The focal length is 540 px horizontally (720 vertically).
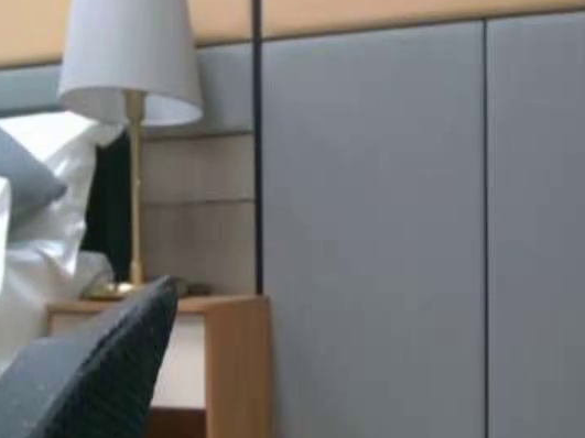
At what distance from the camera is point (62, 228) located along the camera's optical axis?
4.138 feet

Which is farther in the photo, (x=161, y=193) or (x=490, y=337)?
(x=161, y=193)

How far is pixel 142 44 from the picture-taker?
48.14 inches

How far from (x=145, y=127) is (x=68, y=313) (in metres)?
0.439

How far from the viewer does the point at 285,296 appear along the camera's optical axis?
4.377ft

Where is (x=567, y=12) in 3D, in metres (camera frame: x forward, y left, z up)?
(1.117, -0.592, 0.334)

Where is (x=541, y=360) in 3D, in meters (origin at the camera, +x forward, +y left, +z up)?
(1.113, -0.551, -0.234)

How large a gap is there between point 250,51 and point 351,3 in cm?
26.4

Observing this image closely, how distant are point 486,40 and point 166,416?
100.5 centimetres

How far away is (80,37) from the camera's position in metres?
1.241

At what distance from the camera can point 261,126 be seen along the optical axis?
136.5 centimetres

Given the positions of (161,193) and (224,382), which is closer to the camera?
(224,382)

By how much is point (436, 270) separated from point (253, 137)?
1.676ft

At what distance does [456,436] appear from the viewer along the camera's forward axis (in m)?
1.176

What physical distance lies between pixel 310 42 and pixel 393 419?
70.6cm

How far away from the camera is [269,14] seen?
1.362m

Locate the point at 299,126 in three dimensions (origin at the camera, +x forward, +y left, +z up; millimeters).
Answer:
(1330, -21, 165)

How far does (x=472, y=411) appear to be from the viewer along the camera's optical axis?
1165mm

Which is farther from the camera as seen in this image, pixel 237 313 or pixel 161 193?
pixel 161 193

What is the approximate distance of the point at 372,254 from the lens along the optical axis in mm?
1259

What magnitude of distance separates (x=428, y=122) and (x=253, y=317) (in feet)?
1.718
